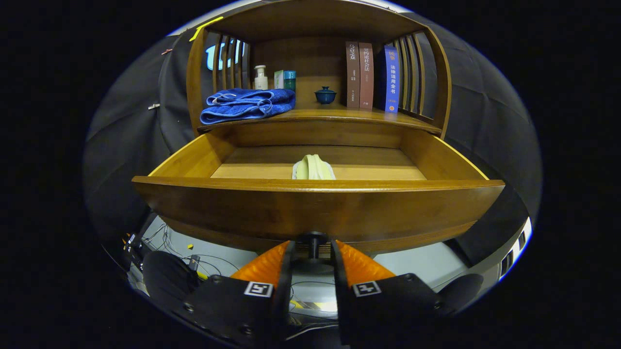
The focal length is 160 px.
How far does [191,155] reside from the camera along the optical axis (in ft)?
0.764

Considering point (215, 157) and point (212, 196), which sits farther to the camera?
point (215, 157)

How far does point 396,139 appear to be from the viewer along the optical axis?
0.385 meters

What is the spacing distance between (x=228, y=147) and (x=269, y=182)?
13.50 inches

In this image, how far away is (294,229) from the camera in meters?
0.132

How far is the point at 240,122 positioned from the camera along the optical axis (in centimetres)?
25.5

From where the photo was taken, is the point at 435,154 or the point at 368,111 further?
the point at 368,111

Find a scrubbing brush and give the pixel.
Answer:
(313, 168)

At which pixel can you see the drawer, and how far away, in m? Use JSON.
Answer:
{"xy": [318, 203], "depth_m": 0.113}

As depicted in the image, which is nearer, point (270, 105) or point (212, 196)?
point (212, 196)

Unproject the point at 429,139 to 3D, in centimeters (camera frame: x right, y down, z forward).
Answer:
(24.8, -10.1, 26.2)

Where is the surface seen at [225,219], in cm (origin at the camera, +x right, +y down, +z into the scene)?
(-8.4, 4.2, 13.1)

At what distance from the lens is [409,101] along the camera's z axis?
33.5cm

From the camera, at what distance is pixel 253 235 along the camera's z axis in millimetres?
143

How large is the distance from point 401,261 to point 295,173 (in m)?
0.501

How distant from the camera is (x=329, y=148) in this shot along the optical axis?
40.3cm

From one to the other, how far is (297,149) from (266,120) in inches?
5.91

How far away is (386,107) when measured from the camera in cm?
36.7

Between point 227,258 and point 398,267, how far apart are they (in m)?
0.614
